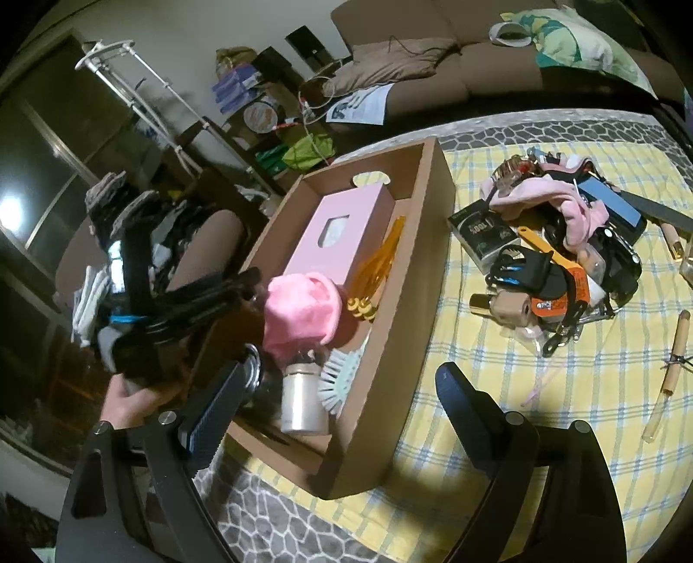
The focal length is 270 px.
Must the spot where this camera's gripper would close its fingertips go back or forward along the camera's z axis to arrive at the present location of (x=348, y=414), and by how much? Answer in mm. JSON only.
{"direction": "forward", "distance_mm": 22}

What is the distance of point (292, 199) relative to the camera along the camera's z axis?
39.2 cm

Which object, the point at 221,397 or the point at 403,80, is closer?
the point at 221,397

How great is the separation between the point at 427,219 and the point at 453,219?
0.236 ft

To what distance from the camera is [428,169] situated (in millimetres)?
237

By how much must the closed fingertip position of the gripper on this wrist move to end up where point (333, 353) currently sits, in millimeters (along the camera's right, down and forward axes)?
(-8, 27, 120)

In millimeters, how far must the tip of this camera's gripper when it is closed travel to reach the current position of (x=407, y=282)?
86

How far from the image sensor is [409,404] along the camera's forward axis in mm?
211

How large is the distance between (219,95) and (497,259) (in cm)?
198.3

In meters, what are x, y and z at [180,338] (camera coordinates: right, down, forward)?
(-0.120, 0.039, 0.173)

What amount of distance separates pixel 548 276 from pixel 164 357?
315mm

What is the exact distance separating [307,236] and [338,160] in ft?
1.050

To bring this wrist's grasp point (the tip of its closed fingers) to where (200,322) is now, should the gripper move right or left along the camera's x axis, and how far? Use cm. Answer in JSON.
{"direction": "left", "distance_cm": 11.0}

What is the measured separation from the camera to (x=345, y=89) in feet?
2.976

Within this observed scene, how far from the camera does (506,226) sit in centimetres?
23.0

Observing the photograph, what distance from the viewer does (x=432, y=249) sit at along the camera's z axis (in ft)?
0.774

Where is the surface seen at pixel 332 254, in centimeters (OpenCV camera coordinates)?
(-1.0, -4.1, 32.8)

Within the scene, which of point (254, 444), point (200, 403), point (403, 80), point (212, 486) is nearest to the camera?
point (200, 403)

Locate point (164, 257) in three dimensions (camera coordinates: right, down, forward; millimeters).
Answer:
(-617, -107, 787)

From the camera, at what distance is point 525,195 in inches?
7.99

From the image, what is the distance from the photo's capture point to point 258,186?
4.281ft

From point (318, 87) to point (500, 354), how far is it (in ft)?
4.042

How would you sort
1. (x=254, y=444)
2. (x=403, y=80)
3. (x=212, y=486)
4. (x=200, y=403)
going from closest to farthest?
(x=200, y=403), (x=254, y=444), (x=212, y=486), (x=403, y=80)

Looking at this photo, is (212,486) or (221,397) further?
(212,486)

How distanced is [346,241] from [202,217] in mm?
849

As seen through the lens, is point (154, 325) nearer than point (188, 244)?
Yes

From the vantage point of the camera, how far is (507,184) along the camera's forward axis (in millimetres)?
237
